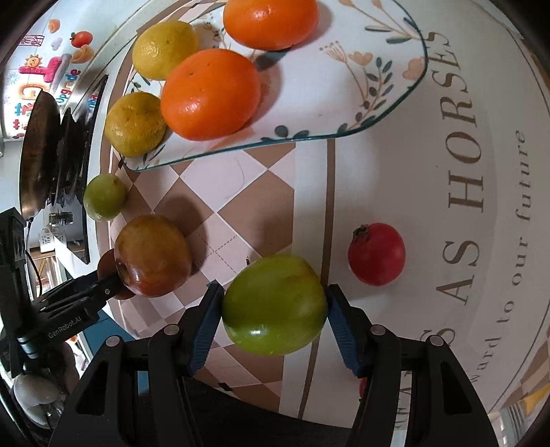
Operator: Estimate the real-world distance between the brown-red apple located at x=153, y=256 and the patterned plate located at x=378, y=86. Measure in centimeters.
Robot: 17.9 cm
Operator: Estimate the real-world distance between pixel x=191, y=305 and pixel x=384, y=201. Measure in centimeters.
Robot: 18.1 cm
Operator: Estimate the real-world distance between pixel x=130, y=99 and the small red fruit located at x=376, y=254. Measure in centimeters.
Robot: 20.2 cm
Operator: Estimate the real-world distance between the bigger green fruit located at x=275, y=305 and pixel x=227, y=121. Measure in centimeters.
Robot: 9.6 cm
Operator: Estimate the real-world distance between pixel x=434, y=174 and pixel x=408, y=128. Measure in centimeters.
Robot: 3.2 cm
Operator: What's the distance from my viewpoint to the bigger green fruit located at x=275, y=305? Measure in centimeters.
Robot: 8.9 cm
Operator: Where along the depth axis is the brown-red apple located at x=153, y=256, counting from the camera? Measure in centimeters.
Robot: 13.1 cm
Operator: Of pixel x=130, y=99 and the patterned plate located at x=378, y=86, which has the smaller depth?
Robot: the patterned plate located at x=378, y=86
